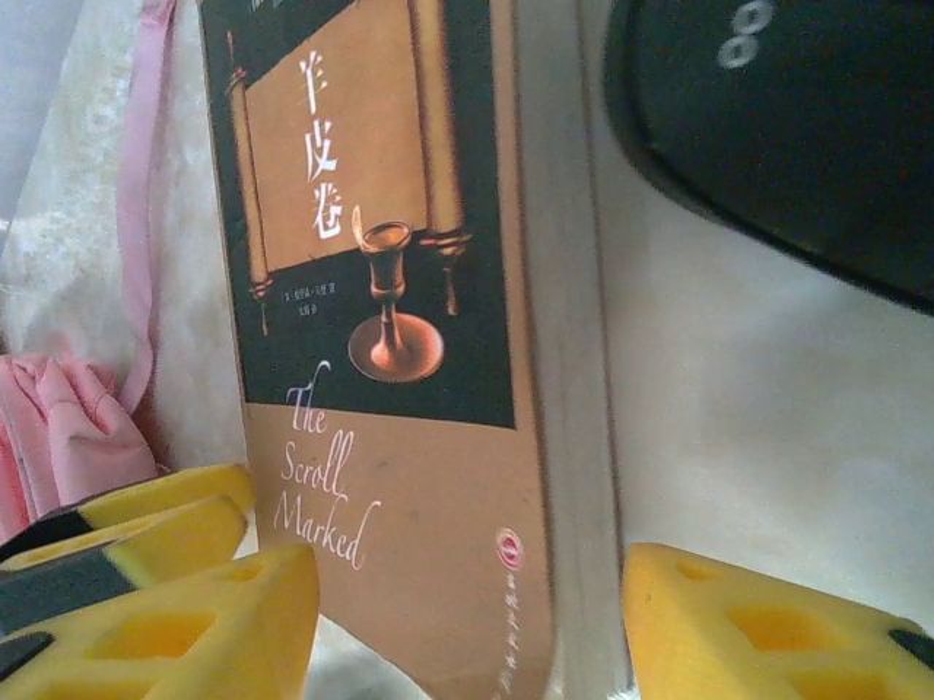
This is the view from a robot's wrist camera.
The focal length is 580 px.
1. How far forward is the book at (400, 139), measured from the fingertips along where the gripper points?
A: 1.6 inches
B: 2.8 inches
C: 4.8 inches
B
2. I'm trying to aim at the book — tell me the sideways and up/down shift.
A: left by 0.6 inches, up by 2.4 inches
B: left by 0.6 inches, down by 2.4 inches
A
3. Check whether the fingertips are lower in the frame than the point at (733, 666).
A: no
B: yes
A
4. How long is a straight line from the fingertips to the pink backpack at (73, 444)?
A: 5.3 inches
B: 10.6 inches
B
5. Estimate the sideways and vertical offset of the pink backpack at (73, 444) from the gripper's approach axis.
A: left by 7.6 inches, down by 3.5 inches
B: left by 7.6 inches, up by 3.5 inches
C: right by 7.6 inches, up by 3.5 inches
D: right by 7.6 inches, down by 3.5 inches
A
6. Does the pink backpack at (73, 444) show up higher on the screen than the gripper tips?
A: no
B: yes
B
